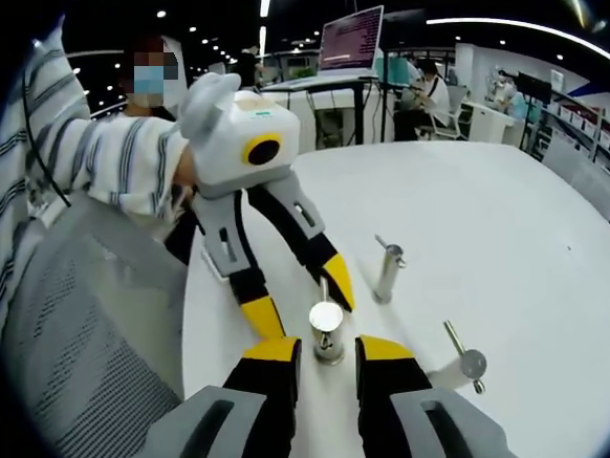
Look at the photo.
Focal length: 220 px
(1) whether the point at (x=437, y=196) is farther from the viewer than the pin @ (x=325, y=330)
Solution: yes
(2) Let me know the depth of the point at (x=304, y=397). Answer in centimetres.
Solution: Estimated at 13.1 cm.
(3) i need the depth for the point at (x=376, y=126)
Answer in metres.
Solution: The depth is 1.820 m.
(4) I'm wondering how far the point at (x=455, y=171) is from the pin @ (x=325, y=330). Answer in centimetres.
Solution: About 45.4 cm, straight-line.
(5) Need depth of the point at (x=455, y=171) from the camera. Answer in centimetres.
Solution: Approximately 38.7 cm.
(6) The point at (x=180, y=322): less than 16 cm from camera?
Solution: no
